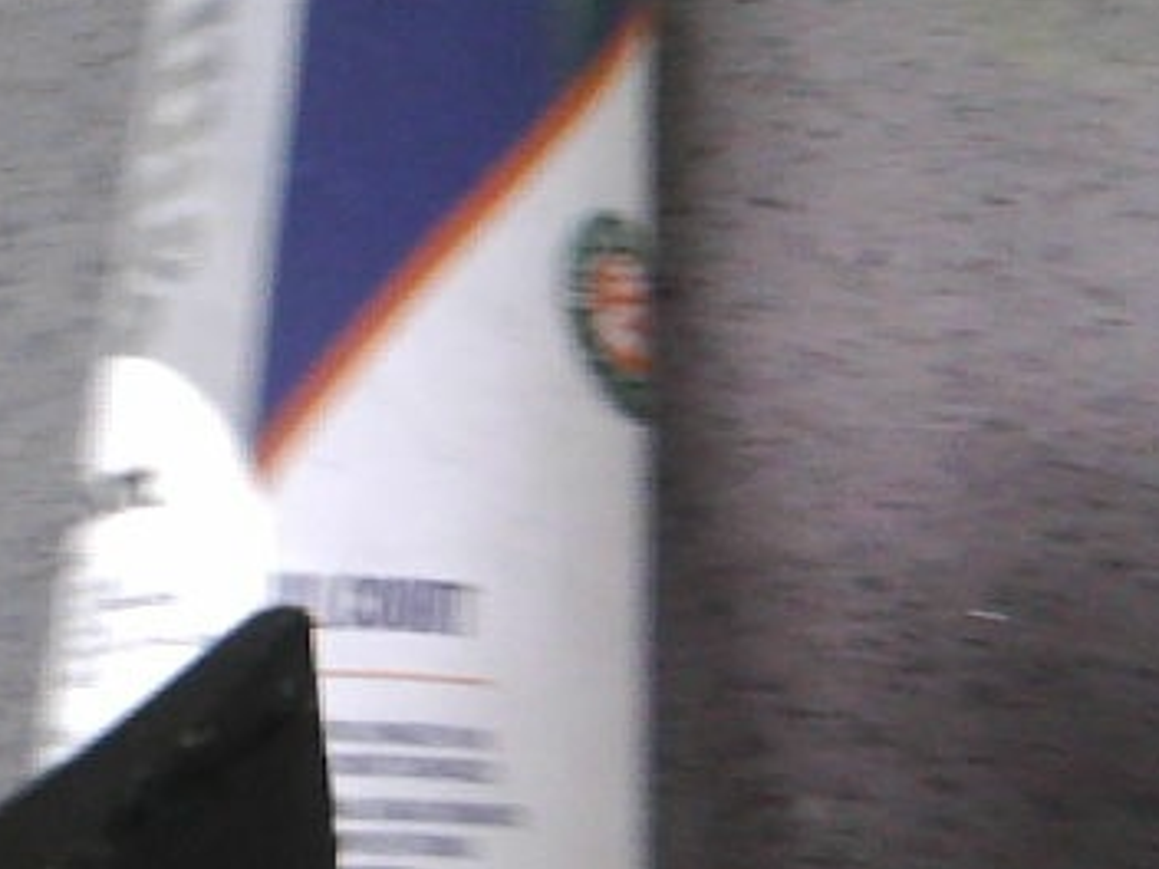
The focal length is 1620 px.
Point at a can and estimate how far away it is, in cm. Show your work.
Location: (367, 416)
Endpoints: (98, 377), (651, 379)
Size in pixels = sqrt((651 - 98)**2 + (379 - 377)**2) = 553 px
True size ~ 7.2 cm
Distance from the camera = focal length * true size / size in pixels = 1620 * 7.2 / 553 = 21.1 cm
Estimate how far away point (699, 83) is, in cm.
29.8
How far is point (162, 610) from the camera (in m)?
0.191
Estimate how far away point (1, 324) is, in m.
0.281
